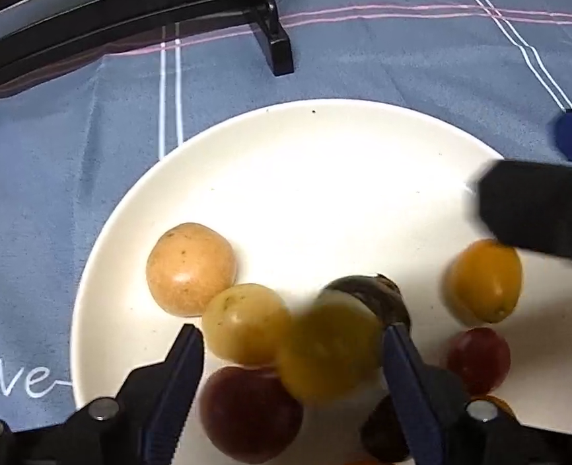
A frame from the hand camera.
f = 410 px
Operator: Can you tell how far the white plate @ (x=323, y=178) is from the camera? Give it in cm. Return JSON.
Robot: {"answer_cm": 22.9}
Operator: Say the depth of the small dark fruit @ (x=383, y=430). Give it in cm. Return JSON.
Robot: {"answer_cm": 14.6}
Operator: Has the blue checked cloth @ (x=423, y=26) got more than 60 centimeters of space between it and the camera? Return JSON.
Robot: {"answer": false}
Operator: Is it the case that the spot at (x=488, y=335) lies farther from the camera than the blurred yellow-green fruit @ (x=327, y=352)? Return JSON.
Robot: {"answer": true}
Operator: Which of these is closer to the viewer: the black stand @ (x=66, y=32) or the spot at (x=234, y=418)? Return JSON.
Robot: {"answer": "spot at (x=234, y=418)"}
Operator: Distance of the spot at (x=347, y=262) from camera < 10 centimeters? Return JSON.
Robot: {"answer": false}
